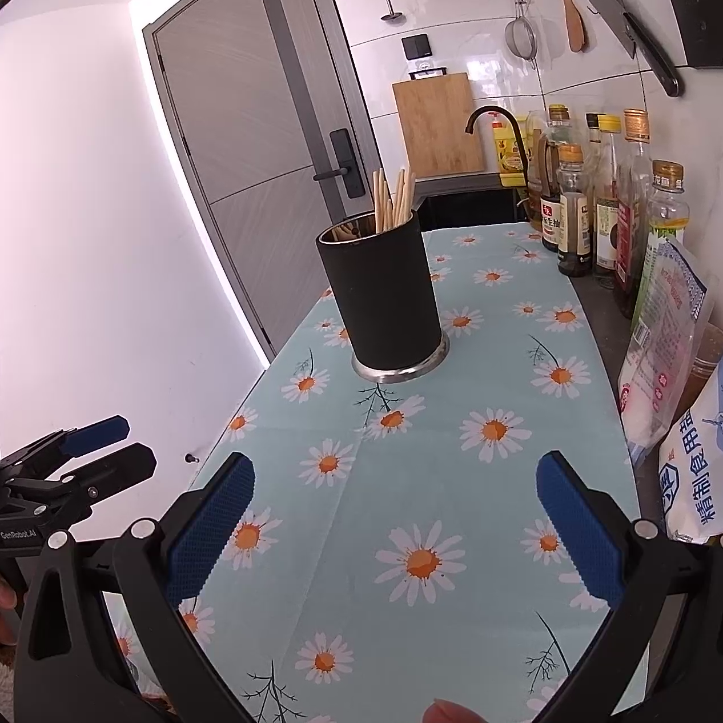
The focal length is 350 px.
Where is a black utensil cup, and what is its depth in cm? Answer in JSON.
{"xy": [379, 275], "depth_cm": 32.1}
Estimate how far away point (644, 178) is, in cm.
26.9
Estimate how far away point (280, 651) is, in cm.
17.5
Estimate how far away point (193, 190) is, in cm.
133.2
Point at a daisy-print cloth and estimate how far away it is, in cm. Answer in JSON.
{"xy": [395, 566], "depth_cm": 22.2}
